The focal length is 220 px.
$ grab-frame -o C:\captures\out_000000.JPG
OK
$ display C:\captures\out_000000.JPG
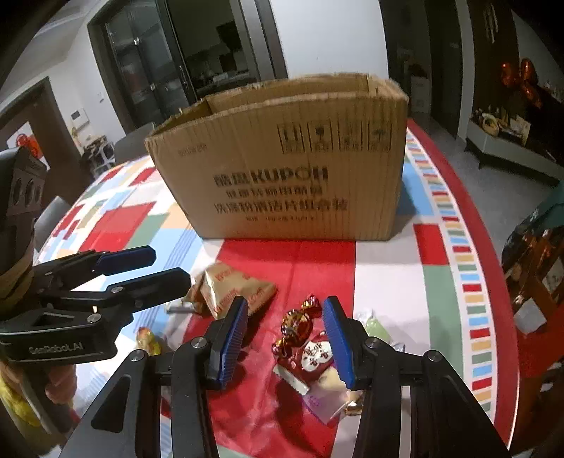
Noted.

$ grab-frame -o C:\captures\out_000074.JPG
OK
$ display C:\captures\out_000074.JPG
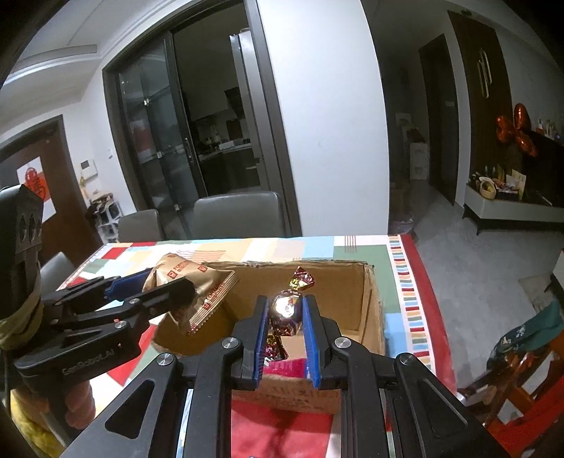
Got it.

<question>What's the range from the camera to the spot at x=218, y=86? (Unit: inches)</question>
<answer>109.1 inches</answer>
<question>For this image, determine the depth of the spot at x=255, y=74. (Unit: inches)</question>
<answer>42.9 inches</answer>
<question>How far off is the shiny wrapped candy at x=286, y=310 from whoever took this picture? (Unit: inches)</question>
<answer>4.6 inches</answer>
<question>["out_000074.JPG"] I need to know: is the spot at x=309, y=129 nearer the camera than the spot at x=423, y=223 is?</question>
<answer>yes</answer>
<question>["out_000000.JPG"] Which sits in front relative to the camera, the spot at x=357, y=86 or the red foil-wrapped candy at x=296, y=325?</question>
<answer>the red foil-wrapped candy at x=296, y=325</answer>
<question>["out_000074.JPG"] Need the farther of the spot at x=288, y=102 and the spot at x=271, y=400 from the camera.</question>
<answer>the spot at x=288, y=102</answer>
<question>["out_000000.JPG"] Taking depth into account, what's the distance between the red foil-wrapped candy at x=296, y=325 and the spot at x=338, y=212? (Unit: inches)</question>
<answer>4.2 inches</answer>
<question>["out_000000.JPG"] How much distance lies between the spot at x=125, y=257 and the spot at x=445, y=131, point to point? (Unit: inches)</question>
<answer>124.5 inches</answer>
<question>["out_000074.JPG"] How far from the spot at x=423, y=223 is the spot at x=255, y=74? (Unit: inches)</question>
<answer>77.5 inches</answer>
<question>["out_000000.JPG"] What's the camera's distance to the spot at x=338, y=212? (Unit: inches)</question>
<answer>7.7 inches</answer>
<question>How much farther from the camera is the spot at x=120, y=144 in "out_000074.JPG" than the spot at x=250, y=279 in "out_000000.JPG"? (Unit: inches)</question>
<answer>48.4 inches</answer>
